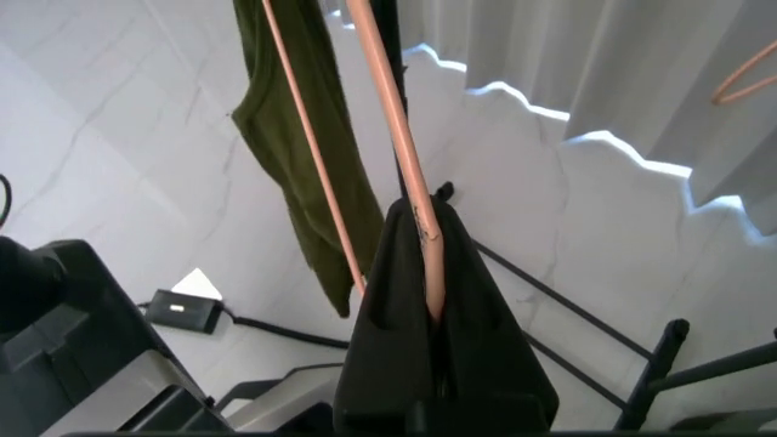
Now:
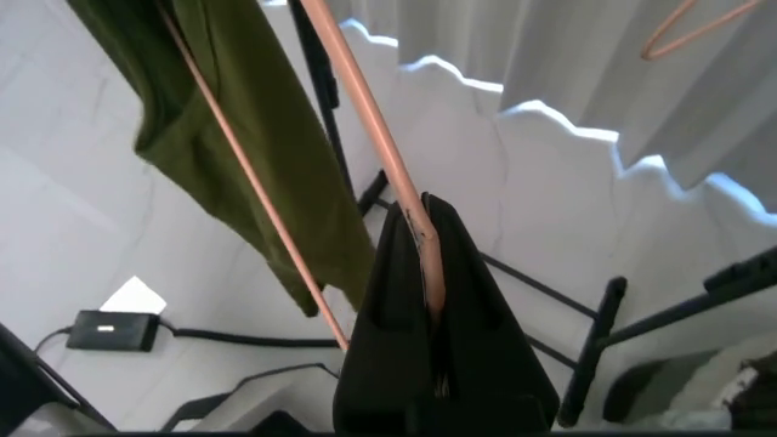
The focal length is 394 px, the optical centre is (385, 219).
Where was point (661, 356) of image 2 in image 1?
[724, 410]
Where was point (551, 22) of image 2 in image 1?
[624, 54]
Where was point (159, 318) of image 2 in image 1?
[223, 305]
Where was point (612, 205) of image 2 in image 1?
[678, 244]
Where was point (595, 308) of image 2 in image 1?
[651, 349]
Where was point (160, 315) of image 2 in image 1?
[223, 302]
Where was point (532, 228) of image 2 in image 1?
[588, 259]
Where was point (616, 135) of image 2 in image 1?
[688, 171]
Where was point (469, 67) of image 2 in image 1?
[536, 94]
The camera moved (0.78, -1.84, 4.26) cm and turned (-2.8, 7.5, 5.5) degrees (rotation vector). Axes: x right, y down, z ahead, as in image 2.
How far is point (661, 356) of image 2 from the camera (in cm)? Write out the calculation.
In image 1: (724, 410)
Lens distortion: small
Without the rotation = (724, 410) rotated by (2.8, -7.5, -5.5) degrees = (651, 343)
Disparity in y = 343 - 356 = -13 px
Pixels from centre = 343 - 219 = 124 px
Depth = (focal length × move down - pixels from centre × move ahead) / disparity = (394 × (-1.84) - 124 × 4.26) / (-13) = (-724.96 - 528.24) / (-13) = -1253.2 / (-13) = 96.4 cm
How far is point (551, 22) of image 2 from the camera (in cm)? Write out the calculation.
In image 1: (624, 54)
Lens distortion: small
Without the rotation = (624, 54) rotated by (2.8, -7.5, -5.5) degrees = (546, 23)
Disparity in x = 546 - 551 = -5 px, too small to triangulate
Estimated depth ≈ 107.2 cm
